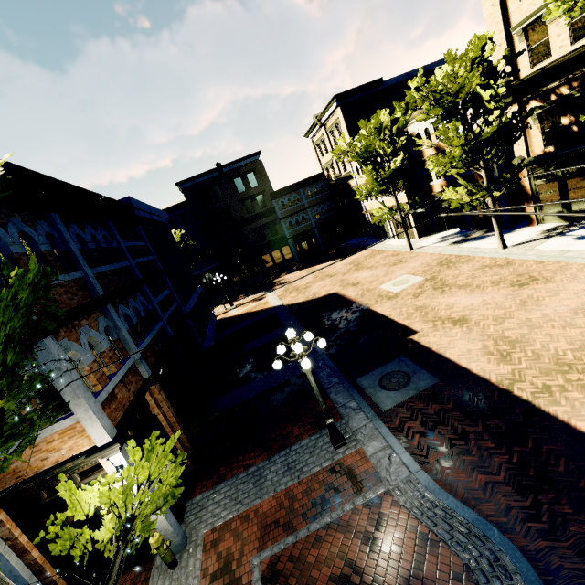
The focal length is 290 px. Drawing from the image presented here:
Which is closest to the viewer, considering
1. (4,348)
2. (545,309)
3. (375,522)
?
(4,348)

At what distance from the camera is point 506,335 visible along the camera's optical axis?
9836mm

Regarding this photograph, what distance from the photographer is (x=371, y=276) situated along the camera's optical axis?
21.6m

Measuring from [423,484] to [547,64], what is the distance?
18.8m

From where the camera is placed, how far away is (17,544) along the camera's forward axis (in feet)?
20.8

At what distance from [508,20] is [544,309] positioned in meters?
15.1

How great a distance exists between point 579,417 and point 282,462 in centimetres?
720

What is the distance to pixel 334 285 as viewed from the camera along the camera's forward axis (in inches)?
914

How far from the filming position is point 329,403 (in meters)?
9.98

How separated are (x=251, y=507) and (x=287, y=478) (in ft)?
3.59

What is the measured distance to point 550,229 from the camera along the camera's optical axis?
16297 millimetres

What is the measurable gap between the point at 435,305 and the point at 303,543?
11.0m

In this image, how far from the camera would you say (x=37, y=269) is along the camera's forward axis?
381 centimetres

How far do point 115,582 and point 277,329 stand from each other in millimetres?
14670

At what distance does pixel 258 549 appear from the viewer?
639 centimetres

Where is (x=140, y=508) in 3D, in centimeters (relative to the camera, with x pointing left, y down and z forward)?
(235, 333, 451)

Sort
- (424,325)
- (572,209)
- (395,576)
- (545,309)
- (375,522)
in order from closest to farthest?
(395,576)
(375,522)
(545,309)
(424,325)
(572,209)

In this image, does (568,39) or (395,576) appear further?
(568,39)

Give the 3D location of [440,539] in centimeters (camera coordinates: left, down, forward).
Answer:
(-270, 452, 534)

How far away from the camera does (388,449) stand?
24.3 ft

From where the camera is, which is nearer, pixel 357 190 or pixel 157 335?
pixel 157 335

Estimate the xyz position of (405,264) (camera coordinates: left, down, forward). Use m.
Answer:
(-8.14, -2.01, 21.09)

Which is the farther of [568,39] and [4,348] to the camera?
[568,39]
